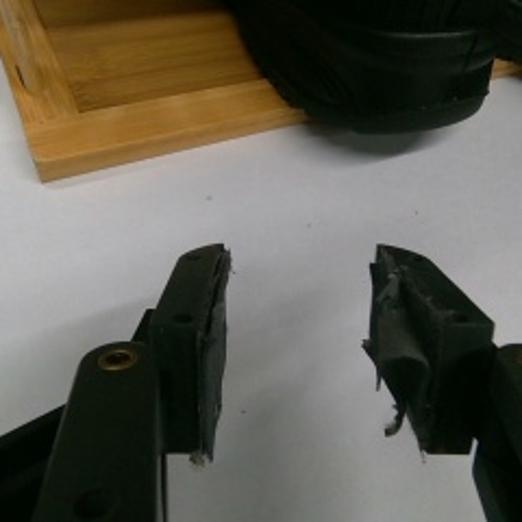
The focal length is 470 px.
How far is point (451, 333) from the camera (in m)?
0.073
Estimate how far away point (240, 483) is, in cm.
12.4
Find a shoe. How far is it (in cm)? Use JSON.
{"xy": [377, 64], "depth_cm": 16.1}
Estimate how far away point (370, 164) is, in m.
0.197
